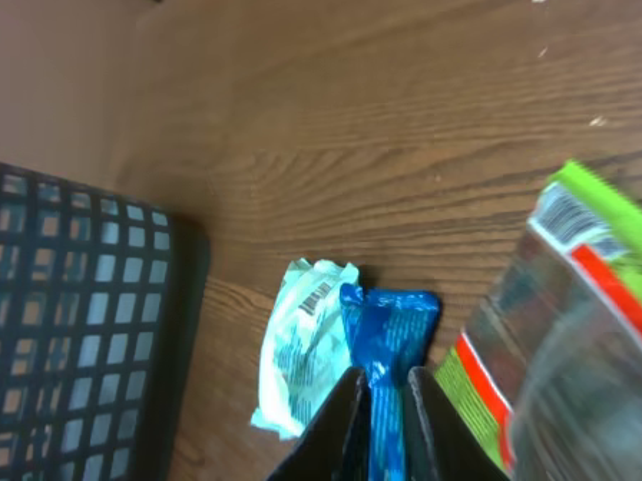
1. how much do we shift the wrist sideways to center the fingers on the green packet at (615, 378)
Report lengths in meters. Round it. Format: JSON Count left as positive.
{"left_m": -0.08}
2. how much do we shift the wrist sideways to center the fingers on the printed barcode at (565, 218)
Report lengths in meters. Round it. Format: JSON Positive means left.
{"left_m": -0.08}
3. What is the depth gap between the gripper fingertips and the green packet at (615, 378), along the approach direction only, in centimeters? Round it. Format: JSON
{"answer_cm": 5}
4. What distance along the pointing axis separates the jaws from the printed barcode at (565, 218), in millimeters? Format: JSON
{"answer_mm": 106}
